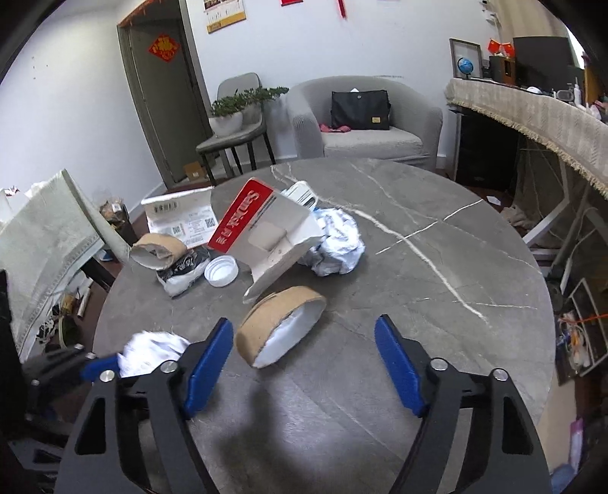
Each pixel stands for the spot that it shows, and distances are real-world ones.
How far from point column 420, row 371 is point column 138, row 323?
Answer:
22.8 centimetres
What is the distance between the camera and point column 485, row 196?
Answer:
108.7 centimetres
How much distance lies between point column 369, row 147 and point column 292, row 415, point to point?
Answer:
101.2 centimetres
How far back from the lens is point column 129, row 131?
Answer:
149.7 centimetres
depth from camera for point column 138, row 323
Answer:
17.7 centimetres
